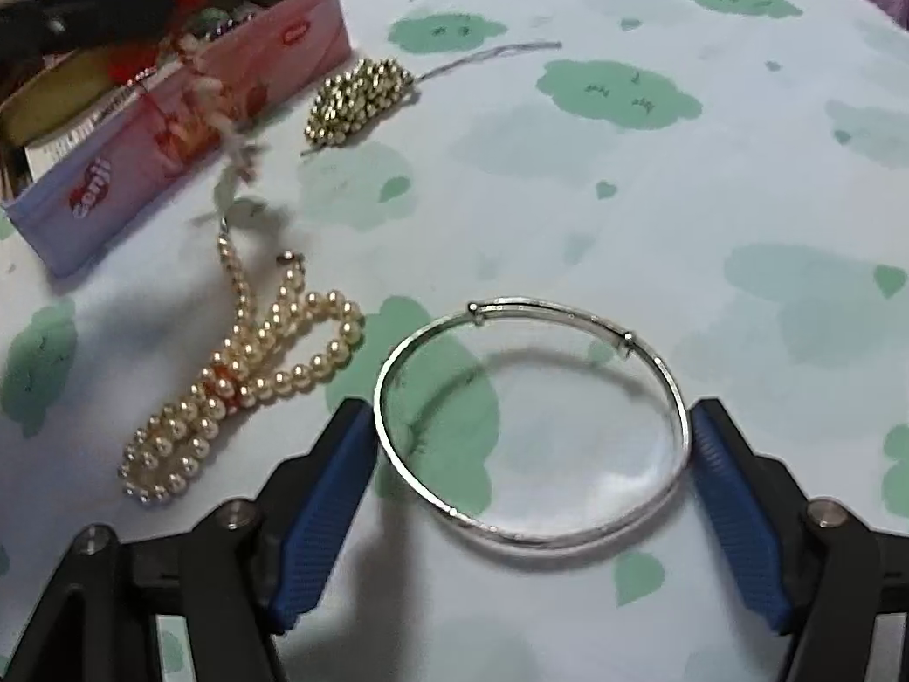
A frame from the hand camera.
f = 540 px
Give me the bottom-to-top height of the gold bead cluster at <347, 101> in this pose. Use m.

0.022

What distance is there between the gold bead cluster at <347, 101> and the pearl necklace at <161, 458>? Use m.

0.157

